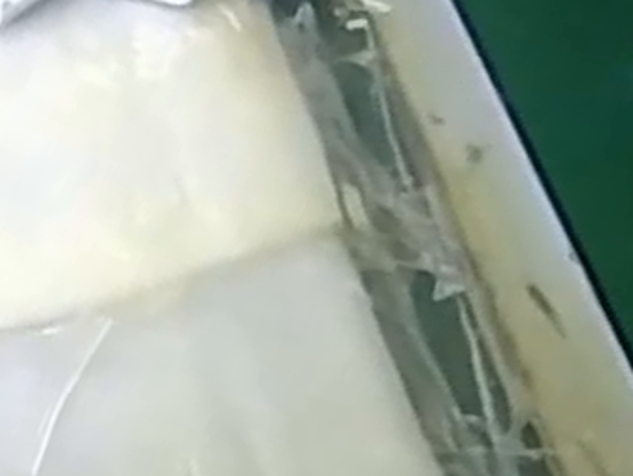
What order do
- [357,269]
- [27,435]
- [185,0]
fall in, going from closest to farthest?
[27,435] → [357,269] → [185,0]

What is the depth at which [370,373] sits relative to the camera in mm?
515

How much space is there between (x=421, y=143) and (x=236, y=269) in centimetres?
11.2

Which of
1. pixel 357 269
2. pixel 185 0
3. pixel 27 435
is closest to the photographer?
pixel 27 435

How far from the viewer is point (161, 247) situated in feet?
1.78

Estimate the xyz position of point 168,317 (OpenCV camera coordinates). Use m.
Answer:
(-0.058, 0.031, 0.527)

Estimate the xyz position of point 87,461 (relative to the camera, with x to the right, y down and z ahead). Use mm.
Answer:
(-84, 82, 490)

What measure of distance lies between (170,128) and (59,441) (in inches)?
5.89

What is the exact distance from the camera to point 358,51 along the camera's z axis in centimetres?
62.3

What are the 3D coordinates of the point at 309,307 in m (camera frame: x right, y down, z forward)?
(-0.003, 0.027, 0.528)

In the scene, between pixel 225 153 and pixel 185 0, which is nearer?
pixel 225 153

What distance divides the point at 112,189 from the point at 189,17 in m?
0.10

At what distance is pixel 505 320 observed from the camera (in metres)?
0.53

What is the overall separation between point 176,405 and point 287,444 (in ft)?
0.15

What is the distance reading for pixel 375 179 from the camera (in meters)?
0.58

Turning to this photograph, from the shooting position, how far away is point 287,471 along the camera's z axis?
0.49 meters

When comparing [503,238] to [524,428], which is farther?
[503,238]

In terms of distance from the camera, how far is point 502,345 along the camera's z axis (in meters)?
0.53

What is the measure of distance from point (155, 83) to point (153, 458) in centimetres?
18.0

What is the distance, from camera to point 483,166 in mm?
579

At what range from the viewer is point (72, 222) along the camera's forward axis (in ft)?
1.81

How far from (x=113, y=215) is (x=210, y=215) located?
0.04 m

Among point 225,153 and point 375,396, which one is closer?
point 375,396
